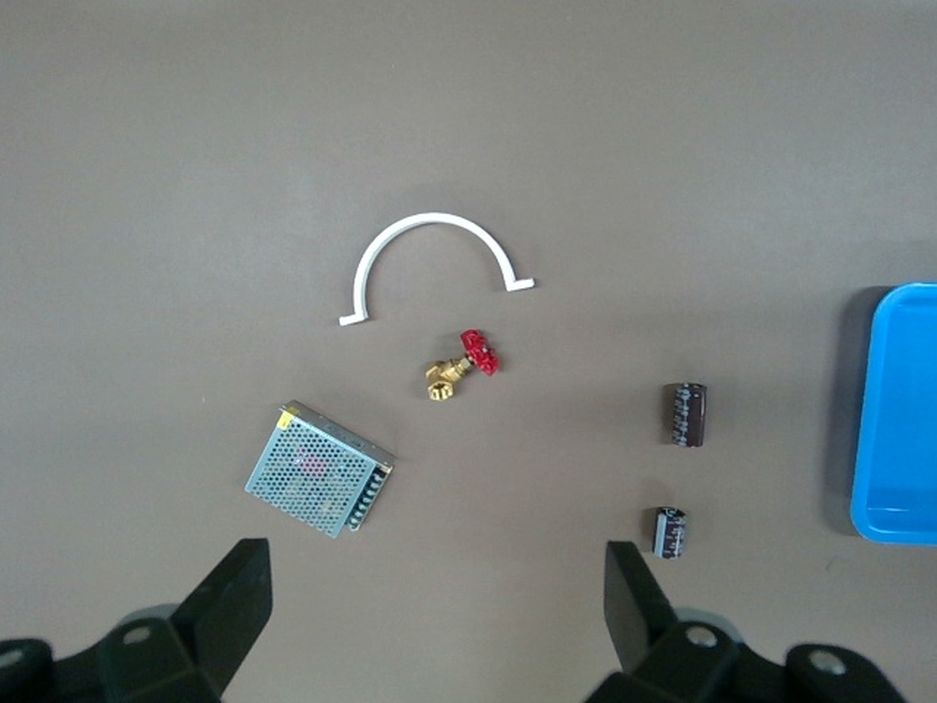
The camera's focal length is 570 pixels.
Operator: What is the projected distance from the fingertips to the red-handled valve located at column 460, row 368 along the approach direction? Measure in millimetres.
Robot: 409
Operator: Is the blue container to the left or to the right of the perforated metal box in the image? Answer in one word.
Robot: Right
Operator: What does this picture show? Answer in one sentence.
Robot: A black gripper is above a plain grey surface holding a white curved piece, a small brass valve with a red handle, a perforated metal power supply, two dark cylindrical capacitors and a blue tray.
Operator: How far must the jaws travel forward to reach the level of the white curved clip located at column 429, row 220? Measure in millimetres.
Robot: 416
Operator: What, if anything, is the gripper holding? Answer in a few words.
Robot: Nothing, its jaws are empty
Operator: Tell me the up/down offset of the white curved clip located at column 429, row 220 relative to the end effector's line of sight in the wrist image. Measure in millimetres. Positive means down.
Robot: -163
